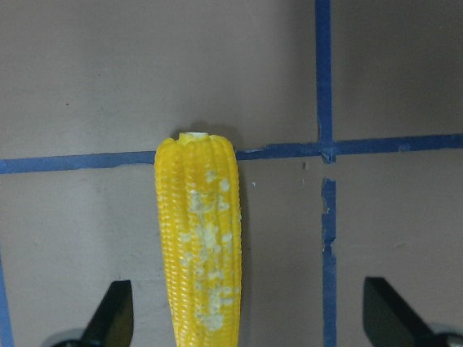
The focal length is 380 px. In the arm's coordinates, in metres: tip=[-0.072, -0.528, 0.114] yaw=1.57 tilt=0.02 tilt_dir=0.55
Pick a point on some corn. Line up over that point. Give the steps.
Corn: at (195, 166)
Spot straight below the gripper: (235, 232)
Gap right in the image ≈ -0.022 m
Gap up in the image ≈ 0.042 m
Image right, in the arm's axes = (cos(yaw), sin(yaw)) = (cos(1.57), sin(1.57)) = (0.001, 1.000)
Image up, in the arm's axes = (-sin(yaw), cos(yaw)) = (-1.000, 0.001)
Move = gap right × image right + gap up × image up = -0.022 × (0.001, 1.000) + 0.042 × (-1.000, 0.001) = (-0.042, -0.022) m
Goal = tip + move = (-0.072, -0.528) + (-0.042, -0.022) = (-0.114, -0.550) m
Length of the move = √((-0.042)² + (-0.022)²) = 0.047 m
Already lined up (within 0.02 m)? 0.047 ≥ 0.02, so no
